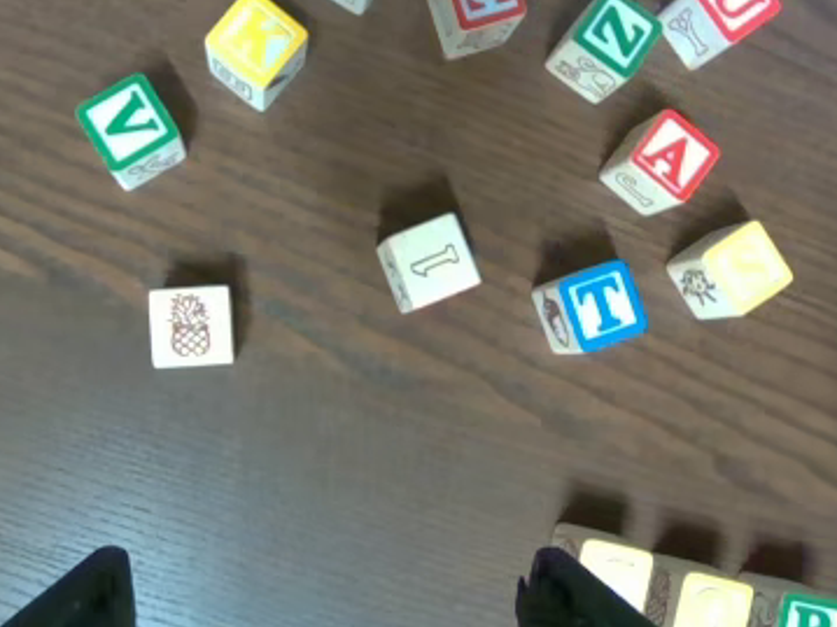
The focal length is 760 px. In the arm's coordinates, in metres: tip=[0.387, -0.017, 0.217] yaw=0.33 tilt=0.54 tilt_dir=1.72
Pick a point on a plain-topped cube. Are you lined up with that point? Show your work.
Plain-topped cube: pixel (423, 255)
Spot straight below the gripper: (263, 444)
Gap right in the picture ≈ 0.060 m
Gap up in the picture ≈ 0.076 m
Picture right, in the arm's axes = (cos(yaw), sin(yaw)) = (cos(0.33), sin(0.33)) = (0.946, 0.324)
Picture up, in the arm's axes = (-sin(yaw), cos(yaw)) = (-0.324, 0.946)
Move = gap right · picture right + gap up · picture up = 0.060 · (0.946, 0.324) + 0.076 · (-0.324, 0.946) = (0.032, 0.091) m
Goal = tip + move = (0.387, -0.017) + (0.032, 0.091) = (0.419, 0.074) m
Length of the move = √(0.032² + 0.091²) = 0.096 m
Lined up (within 0.02 m)? 0.096 ≥ 0.02, so no
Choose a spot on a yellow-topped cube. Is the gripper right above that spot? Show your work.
Yellow-topped cube: pixel (257, 40)
Spot straight below the gripper: (263, 444)
Gap right in the picture ≈ -0.006 m
Gap up in the picture ≈ 0.158 m
Picture right, in the arm's axes = (cos(yaw), sin(yaw)) = (cos(0.33), sin(0.33)) = (0.946, 0.324)
Picture up, in the arm's axes = (-sin(yaw), cos(yaw)) = (-0.324, 0.946)
Move = gap right · picture right + gap up · picture up = -0.006 · (0.946, 0.324) + 0.158 · (-0.324, 0.946) = (-0.057, 0.148) m
Goal = tip + move = (0.387, -0.017) + (-0.057, 0.148) = (0.330, 0.131) m
Length of the move = √((-0.057)² + 0.148²) = 0.159 m
Lined up (within 0.02 m)? 0.159 ≥ 0.02, so no
